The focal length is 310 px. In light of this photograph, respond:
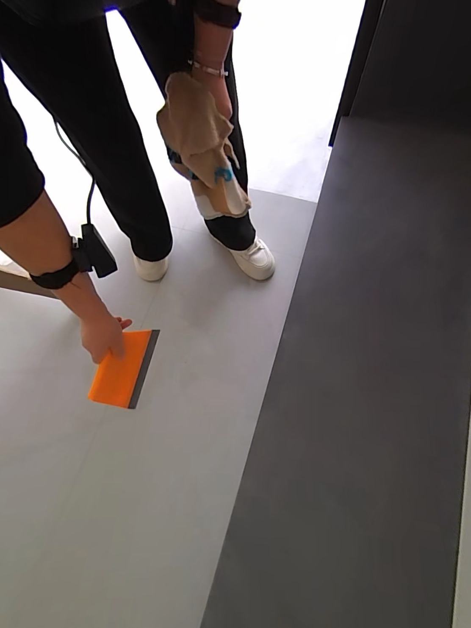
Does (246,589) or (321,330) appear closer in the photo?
(246,589)

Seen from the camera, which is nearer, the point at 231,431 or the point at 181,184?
the point at 231,431

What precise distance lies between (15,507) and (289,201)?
55.71 inches

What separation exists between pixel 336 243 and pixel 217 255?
18.67 inches

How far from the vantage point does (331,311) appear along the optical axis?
0.624m

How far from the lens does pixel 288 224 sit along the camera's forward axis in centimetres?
109.9

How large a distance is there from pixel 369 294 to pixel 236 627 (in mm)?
603

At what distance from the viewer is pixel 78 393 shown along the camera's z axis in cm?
126.6

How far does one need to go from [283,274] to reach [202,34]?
2.282ft

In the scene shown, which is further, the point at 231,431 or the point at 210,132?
the point at 231,431

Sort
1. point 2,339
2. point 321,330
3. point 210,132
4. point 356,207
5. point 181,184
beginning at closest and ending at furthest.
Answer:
point 210,132 → point 321,330 → point 356,207 → point 181,184 → point 2,339

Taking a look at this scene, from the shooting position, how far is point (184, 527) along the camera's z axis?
32.50 inches

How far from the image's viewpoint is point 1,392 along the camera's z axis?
1142 millimetres

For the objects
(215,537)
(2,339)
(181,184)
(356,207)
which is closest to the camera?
(356,207)

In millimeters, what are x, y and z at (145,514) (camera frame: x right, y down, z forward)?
(-244, 545, 837)

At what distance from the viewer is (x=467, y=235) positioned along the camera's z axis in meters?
0.650

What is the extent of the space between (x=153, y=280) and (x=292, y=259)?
47.1 cm

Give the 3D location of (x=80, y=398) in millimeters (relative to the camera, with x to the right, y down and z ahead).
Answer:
(-637, 347, 1267)

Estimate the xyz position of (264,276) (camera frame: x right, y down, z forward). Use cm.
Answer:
(8.9, -11.5, 94.8)

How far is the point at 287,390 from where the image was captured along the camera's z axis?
21.99 inches

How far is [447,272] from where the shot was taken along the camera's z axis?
62.5 cm

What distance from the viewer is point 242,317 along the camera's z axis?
3.345 ft

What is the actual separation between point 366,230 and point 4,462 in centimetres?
137.3
